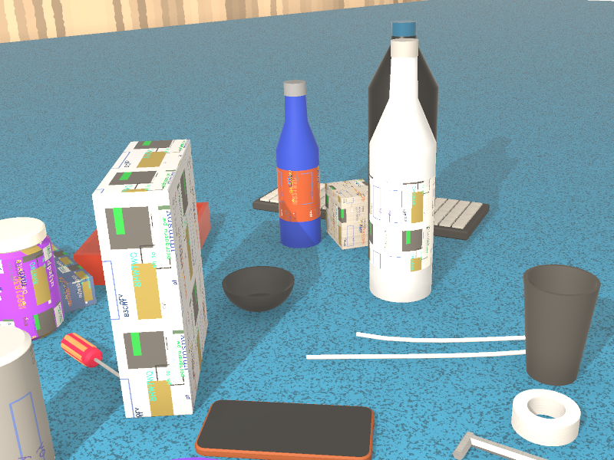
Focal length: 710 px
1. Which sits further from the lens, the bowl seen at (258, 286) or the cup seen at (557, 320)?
the bowl
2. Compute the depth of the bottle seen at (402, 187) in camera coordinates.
794 mm
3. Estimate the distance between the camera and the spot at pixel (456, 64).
2511 mm
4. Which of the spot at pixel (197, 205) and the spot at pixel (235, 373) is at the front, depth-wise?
the spot at pixel (235, 373)
